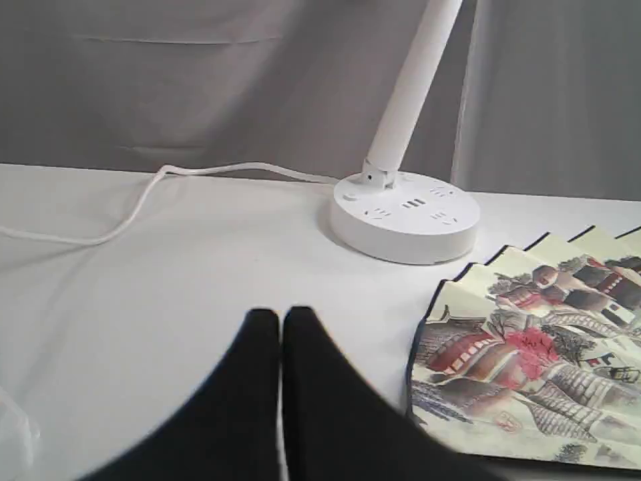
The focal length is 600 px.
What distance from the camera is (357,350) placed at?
1.471 feet

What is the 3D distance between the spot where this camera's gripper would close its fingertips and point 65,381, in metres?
0.315

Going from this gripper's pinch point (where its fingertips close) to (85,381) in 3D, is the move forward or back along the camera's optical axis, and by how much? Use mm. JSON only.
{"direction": "forward", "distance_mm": 266}

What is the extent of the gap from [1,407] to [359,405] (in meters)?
0.307

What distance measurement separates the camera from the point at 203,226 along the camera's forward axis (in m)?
0.587

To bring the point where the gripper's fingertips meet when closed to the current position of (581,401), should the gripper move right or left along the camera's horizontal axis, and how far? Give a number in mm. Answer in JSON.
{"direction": "right", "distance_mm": 177}

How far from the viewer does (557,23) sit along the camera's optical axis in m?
1.360

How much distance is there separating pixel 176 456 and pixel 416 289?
1.546 ft

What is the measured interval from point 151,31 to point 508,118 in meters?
0.862

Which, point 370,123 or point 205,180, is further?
point 370,123

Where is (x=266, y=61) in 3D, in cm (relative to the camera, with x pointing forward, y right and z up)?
(138.2, -12.5, 41.8)

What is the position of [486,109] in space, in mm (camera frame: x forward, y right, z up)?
(1441, 389, 310)

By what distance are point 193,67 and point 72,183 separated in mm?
827

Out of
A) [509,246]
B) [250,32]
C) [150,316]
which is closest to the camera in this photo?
[150,316]

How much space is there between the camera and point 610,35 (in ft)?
4.483

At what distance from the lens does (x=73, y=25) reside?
134.3 cm

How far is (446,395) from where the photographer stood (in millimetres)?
405

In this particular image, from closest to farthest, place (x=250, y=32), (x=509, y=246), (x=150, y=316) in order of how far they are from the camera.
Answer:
(x=150, y=316) < (x=509, y=246) < (x=250, y=32)

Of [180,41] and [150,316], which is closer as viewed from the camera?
[150,316]

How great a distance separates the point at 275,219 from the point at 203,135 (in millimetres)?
913

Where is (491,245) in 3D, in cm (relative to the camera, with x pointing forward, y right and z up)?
(60.5, 16.6, -0.4)

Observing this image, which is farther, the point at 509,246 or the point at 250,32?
the point at 250,32

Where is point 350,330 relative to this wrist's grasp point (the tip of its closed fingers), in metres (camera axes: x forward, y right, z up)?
(0.343, 0.030, -0.046)

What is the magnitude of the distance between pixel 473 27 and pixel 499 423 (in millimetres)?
1164

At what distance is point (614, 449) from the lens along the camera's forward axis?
383 millimetres

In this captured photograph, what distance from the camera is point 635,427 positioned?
40.4 centimetres

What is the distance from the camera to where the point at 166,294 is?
48.2 cm
